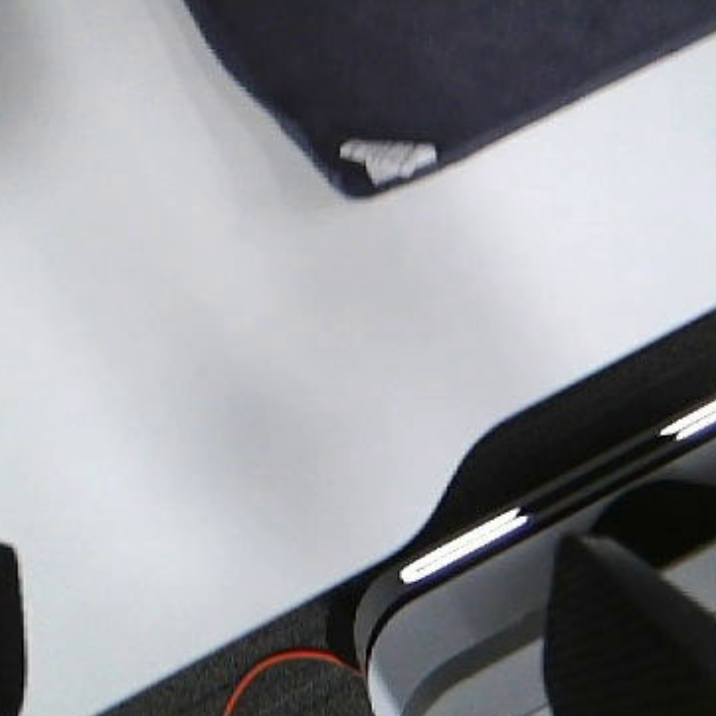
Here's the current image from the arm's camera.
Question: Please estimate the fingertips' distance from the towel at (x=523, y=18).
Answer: about 30.6 centimetres

